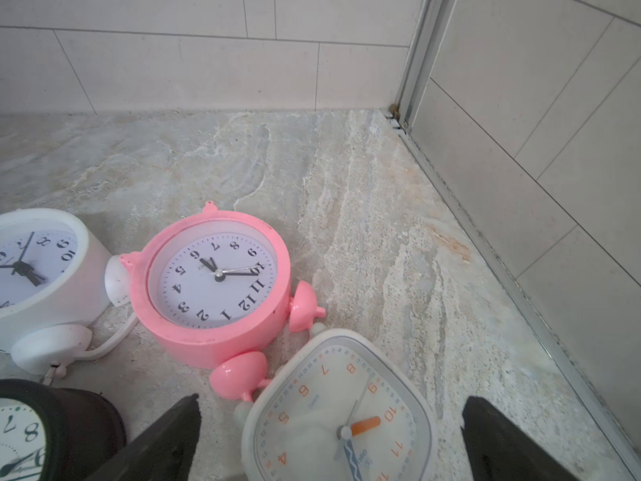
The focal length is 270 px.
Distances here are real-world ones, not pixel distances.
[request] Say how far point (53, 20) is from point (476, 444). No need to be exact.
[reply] Approximately 49 cm.
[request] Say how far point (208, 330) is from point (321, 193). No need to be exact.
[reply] Approximately 18 cm.
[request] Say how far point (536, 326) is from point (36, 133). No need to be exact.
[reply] Approximately 56 cm.
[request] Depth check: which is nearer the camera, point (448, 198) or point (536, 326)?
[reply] Point (536, 326).
